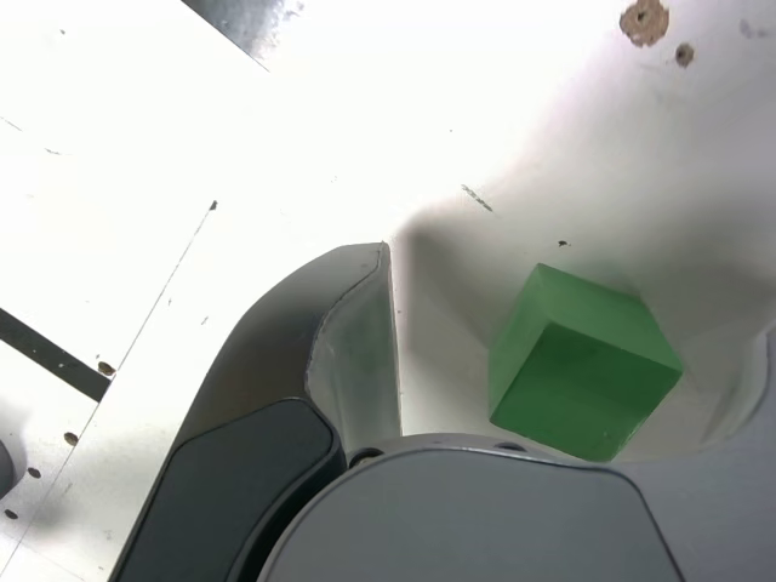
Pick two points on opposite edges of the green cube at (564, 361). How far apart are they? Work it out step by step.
Physical size ~ 5.6 cm
Edge pixels: (497, 335), (662, 399)
Size in the image = sqrt((662 - 497)**2 + (399 - 335)**2) = 177 px
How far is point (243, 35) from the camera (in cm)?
14.6
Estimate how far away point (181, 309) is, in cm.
20.0
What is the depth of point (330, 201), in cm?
16.6
